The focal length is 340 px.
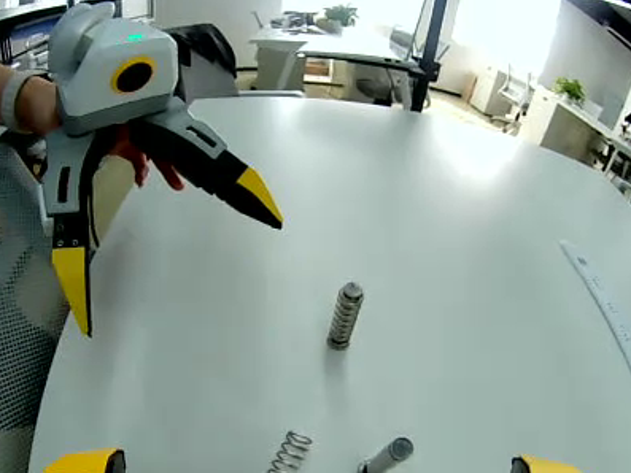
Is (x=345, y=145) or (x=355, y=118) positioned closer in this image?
(x=345, y=145)

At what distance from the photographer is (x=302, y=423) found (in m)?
0.186

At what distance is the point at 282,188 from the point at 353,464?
29.8cm

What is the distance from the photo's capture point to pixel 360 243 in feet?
1.063

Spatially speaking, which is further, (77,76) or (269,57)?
(269,57)

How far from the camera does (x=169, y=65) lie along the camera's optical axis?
0.175 meters

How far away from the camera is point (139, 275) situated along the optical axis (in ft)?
0.867

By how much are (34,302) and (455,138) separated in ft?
2.299

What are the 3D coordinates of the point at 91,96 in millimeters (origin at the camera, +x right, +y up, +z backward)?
(-125, 88, -151)

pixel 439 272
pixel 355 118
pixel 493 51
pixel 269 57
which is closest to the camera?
pixel 439 272

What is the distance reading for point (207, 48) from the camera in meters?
1.186

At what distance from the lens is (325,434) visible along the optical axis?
0.182 metres

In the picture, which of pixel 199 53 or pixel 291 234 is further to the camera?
pixel 199 53

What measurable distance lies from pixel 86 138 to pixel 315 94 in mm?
3826

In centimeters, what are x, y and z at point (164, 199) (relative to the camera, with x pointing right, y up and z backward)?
(-16.8, 4.7, -35.3)

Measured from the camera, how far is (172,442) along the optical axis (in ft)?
0.537

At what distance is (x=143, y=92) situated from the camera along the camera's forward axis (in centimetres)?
18.0

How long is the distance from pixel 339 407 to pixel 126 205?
1.018 ft

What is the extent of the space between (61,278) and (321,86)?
4299mm

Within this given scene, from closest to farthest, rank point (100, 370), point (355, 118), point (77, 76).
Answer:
point (77, 76), point (100, 370), point (355, 118)

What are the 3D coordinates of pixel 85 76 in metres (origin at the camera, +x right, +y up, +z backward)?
(-0.123, 0.096, -0.140)

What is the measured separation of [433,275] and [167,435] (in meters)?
0.258

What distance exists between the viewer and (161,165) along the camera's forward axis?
0.849 feet
